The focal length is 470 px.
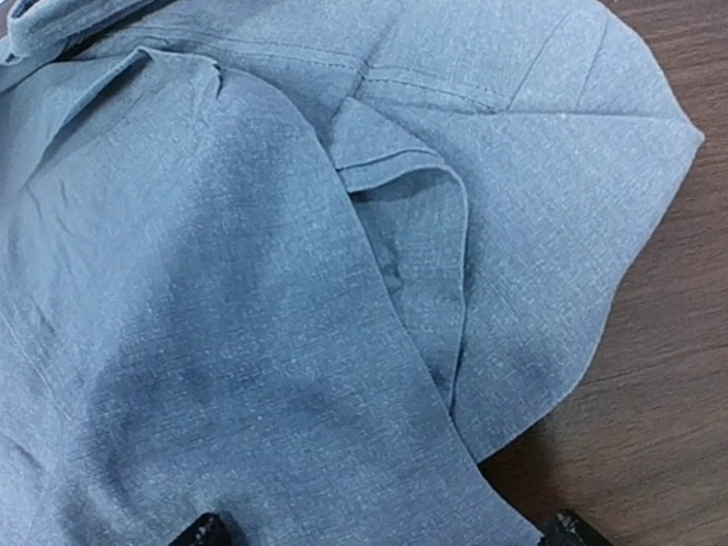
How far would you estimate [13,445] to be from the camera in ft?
0.56

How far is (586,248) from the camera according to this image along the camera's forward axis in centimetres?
12.4

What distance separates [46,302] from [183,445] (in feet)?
0.42

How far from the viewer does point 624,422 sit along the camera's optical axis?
12.7 centimetres

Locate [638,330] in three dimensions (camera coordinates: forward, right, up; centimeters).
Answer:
(13.3, 8.8, -1.8)

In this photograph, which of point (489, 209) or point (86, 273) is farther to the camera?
point (86, 273)

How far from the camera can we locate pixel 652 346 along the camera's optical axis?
13.1cm

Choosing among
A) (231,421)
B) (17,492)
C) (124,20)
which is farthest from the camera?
(124,20)

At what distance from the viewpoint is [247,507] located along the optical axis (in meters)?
0.10

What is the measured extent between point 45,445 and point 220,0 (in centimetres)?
22.2

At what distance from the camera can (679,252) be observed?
136 mm

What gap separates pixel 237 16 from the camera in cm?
19.5

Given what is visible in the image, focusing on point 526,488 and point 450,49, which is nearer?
point 526,488

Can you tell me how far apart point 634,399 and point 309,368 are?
0.330ft

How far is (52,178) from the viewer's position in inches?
7.94

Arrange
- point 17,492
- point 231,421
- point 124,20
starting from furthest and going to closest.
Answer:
point 124,20, point 17,492, point 231,421

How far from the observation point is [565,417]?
0.432 ft

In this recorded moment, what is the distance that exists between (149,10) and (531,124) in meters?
0.20

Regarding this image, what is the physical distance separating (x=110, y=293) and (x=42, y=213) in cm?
7.3

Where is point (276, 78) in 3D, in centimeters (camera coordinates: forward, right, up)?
(17.9, -3.6, 7.9)

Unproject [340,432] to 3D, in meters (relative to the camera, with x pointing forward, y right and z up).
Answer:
(0.115, -0.006, -0.040)

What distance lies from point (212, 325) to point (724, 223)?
175 mm

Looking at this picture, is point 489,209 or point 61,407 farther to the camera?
point 61,407
